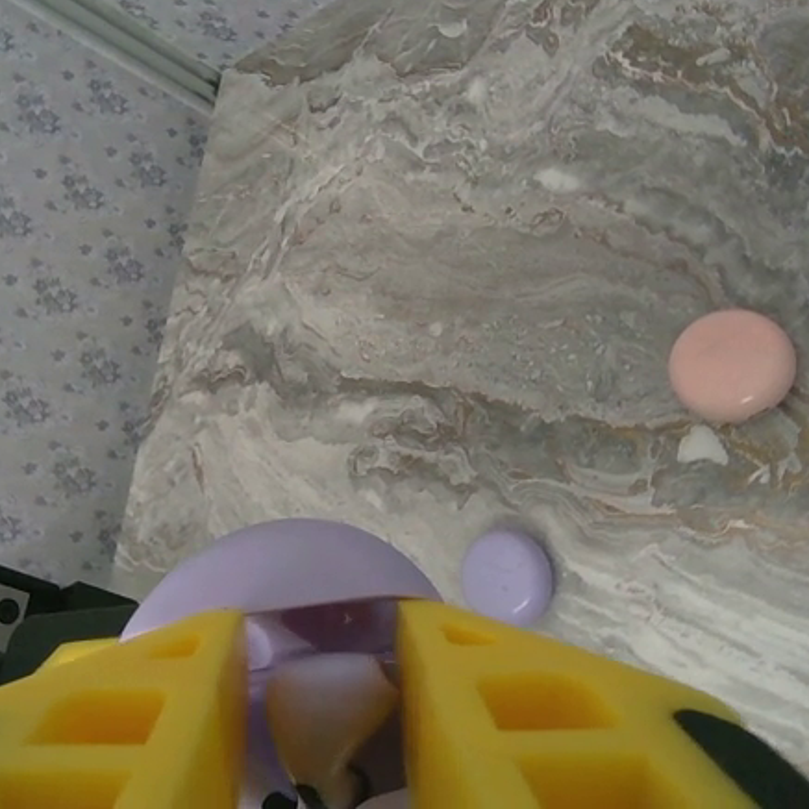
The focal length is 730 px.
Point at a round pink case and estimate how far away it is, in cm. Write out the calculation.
Pixel: (732, 367)
Edge pixels: (709, 313), (753, 415)
Apparent size = √((753 - 709)² + (415 - 313)²) = 111 px
Physical size ≈ 4.8 cm
Depth = focal length × physical size / apparent size = 730 × 4.8 / 111 = 31.6 cm
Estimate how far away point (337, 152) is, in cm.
59.6
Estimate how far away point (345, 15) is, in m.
0.646
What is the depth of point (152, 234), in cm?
80.0
